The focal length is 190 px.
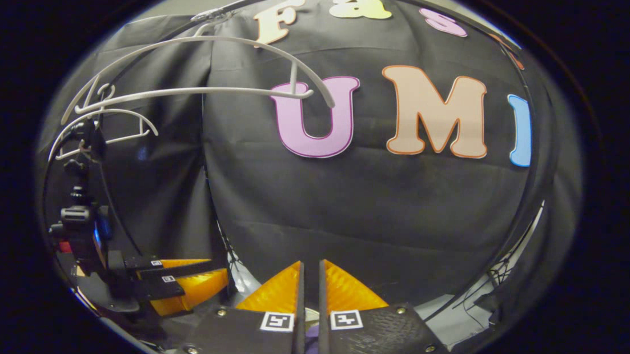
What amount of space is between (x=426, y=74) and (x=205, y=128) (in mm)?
825

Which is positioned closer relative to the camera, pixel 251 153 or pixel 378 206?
pixel 378 206

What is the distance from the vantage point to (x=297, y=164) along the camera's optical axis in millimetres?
632

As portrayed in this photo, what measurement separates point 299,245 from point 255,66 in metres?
0.849

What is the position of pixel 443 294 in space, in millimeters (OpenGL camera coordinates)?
(638, -628, -535)

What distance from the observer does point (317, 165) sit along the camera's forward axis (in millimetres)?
611

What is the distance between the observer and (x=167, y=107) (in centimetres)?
44.6

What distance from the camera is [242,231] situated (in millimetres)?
762

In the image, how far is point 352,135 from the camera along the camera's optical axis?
54.4 cm

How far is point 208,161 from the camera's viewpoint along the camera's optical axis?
66.5 cm

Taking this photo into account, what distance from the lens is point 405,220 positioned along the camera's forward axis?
1.794ft

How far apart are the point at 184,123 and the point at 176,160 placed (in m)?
0.163

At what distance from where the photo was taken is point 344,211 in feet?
2.027

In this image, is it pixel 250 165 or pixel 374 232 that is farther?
pixel 250 165

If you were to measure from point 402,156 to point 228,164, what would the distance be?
632 mm

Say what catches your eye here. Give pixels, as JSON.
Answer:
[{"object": "bare white hanger", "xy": [201, 87]}]

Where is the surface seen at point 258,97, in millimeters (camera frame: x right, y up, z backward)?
(-206, 340, -598)
